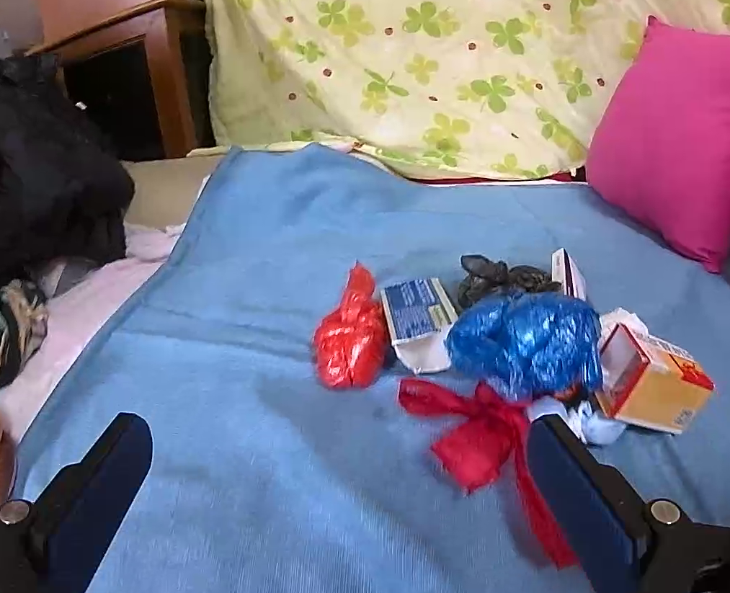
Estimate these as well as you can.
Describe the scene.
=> A small pile of bags, boxes and fabric lies on a blue cloth, with two dark gripper fingers in the foreground. A bright pillow sits at the right, and a pale cloth with a green leafy print hangs behind. Dark fabric and wooden furniture are at the left.
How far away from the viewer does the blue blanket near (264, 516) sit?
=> 0.246 meters
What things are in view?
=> Small cardboard boxes, crumpled red, blue and black plastic bags, a red fabric strip, a pink pillow, blue and leaf-print cloths, dark fabric and wooden furniture are in view.
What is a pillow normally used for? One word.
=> Resting
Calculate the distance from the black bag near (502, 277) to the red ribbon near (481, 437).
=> 0.155 meters
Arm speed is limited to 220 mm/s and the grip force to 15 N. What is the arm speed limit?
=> The arm speed limit is 220 mm/s.
